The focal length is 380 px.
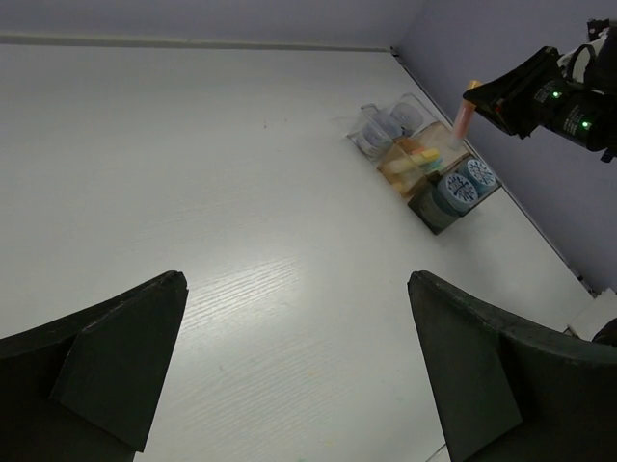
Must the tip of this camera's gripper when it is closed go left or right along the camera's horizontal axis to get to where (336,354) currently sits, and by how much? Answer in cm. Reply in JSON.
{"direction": "right", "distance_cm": 3.6}

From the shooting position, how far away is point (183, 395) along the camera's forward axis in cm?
35.6

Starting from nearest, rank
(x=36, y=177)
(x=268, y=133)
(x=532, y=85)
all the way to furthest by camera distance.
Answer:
(x=36, y=177) → (x=532, y=85) → (x=268, y=133)

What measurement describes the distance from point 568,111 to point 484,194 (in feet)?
0.651

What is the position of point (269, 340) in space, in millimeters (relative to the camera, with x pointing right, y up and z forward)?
(-46, -115, 416)

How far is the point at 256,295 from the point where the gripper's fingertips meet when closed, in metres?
0.300

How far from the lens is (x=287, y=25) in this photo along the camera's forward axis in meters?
0.732

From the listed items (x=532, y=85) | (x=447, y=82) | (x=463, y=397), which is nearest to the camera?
(x=463, y=397)

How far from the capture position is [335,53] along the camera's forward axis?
31.59 inches

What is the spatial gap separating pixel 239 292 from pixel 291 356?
0.306 feet

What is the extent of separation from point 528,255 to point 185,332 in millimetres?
611

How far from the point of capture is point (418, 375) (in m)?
0.466

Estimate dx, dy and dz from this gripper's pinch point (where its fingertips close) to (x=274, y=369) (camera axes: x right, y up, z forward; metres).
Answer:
(-0.034, -0.125, 0.252)

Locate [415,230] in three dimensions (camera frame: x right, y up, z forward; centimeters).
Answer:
(16.6, 1.0, 60.3)

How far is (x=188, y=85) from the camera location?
578 millimetres

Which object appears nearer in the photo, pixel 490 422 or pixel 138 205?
pixel 490 422

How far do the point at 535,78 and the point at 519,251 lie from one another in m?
0.324

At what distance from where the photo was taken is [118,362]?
100mm

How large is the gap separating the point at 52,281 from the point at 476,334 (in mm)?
400

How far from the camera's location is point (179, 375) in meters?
0.363

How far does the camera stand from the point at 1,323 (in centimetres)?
33.0

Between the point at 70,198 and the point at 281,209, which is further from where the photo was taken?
the point at 281,209

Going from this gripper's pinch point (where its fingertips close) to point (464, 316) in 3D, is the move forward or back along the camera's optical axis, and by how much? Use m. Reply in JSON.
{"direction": "back", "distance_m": 0.051}

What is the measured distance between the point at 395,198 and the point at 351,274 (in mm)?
185

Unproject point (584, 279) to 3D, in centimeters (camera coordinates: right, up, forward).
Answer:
(54.6, -8.6, 74.5)

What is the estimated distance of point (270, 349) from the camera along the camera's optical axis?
411 mm
